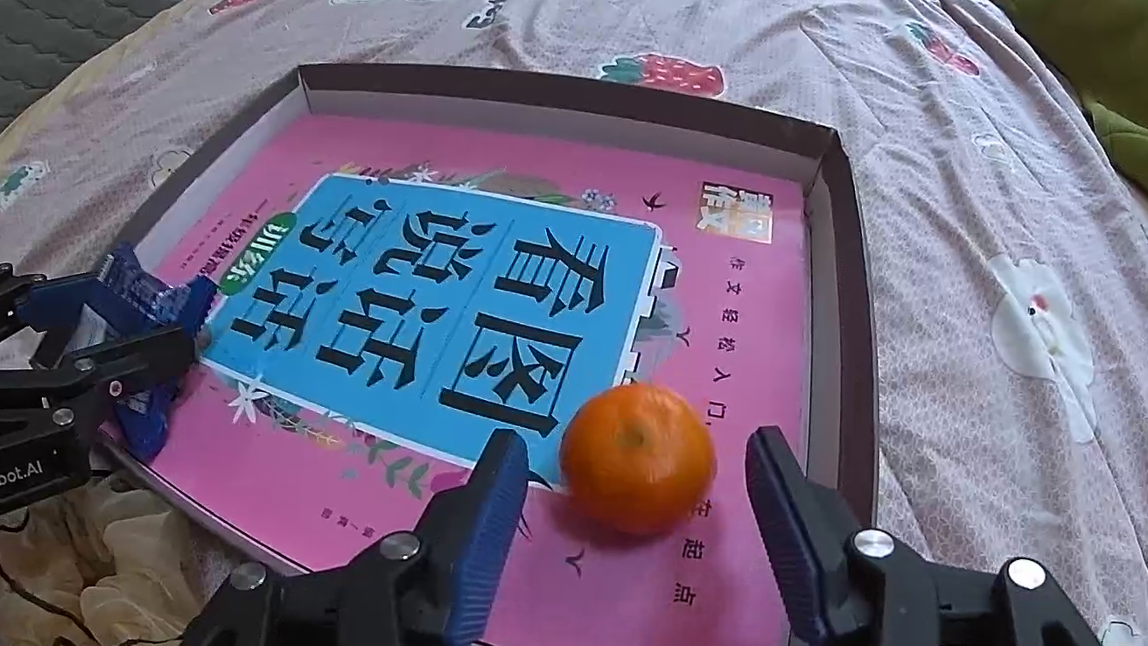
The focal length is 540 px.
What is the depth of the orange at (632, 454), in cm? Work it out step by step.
Real size ≈ 3.7 cm
Edges: (583, 405), (690, 512)
Apparent size = √((690 - 583)² + (512 - 405)²) = 151 px
Distance = focal length · real size / apparent size = 540 · 3.7 / 151 = 13.2 cm
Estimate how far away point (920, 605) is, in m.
0.060
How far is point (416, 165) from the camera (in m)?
0.232
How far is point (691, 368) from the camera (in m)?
0.172
